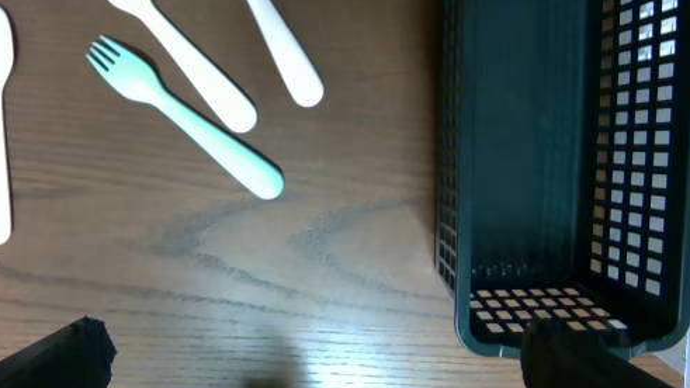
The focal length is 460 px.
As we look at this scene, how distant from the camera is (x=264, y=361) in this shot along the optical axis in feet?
1.07

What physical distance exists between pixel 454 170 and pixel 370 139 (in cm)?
7.3

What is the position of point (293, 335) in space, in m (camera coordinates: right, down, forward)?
(-0.038, 0.101, 0.327)

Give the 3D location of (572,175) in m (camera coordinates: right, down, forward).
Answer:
(0.159, -0.014, 0.332)

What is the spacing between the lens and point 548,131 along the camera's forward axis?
327 mm

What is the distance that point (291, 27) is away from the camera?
303 mm

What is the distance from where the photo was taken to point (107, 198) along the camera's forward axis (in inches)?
11.92

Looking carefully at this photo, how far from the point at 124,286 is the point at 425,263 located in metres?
0.21

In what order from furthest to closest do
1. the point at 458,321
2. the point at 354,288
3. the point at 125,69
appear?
the point at 354,288, the point at 125,69, the point at 458,321

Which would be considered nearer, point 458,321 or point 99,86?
point 458,321

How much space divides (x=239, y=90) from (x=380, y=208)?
126 millimetres

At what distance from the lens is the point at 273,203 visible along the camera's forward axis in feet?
1.03

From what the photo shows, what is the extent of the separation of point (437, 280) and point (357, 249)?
6.2 centimetres

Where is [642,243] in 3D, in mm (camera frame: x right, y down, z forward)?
(173, 29, 279)

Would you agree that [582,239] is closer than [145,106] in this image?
No

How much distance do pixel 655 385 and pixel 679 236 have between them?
0.754ft

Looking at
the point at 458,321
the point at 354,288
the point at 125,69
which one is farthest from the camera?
the point at 354,288

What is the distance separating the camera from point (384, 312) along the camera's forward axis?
333mm

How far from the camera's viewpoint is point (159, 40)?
0.961 ft

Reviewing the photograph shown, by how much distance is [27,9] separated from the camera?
28.3cm

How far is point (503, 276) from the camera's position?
0.34 meters

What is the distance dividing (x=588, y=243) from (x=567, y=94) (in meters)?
0.10

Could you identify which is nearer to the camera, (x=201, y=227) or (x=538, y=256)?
(x=201, y=227)
